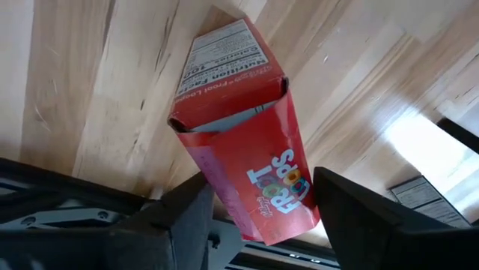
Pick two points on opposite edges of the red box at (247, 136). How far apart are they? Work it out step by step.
True size ~ 3.8 cm
Endpoints: (199, 167), (294, 108)
Size in pixels = sqrt((294 - 199)**2 + (167 - 108)**2) = 112 px
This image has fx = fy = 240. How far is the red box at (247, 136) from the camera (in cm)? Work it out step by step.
Depth = focal length * true size / size in pixels = 240 * 3.8 / 112 = 8.1 cm
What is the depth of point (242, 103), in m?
0.07
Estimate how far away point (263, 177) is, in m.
0.09
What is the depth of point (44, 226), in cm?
21.3
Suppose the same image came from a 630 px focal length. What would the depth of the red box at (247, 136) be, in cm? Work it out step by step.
Depth = focal length * true size / size in pixels = 630 * 3.8 / 112 = 21.4 cm
